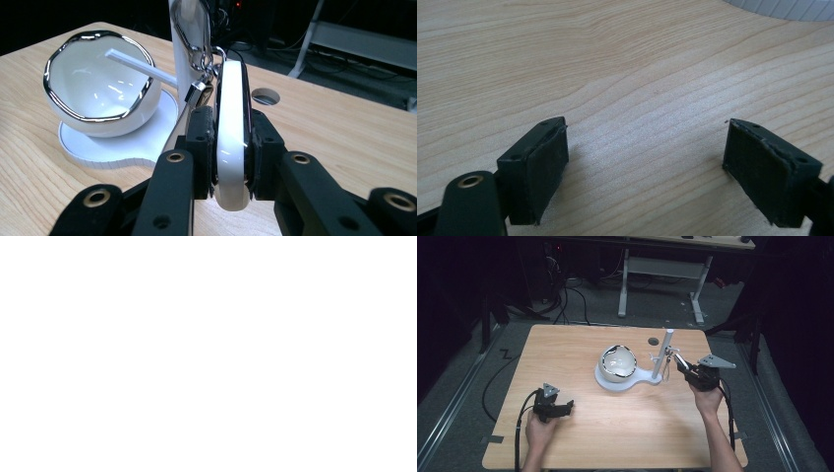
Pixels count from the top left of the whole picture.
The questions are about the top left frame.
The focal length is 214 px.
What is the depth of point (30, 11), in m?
0.85
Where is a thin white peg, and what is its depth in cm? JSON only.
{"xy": [140, 67], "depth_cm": 14.5}
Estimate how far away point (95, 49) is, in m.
0.26
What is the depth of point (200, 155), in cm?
7.8
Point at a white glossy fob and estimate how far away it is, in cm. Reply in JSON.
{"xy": [231, 128], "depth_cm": 8.6}
